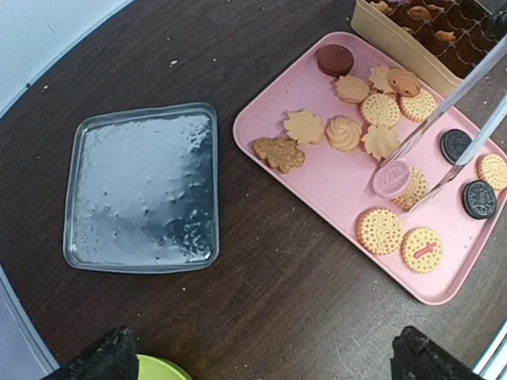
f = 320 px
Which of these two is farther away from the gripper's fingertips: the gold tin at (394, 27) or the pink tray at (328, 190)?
The gold tin.
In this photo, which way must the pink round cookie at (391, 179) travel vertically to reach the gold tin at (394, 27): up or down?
Up.
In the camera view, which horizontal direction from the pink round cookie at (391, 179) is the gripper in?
Left.
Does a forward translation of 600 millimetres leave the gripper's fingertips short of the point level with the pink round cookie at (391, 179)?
Nope.
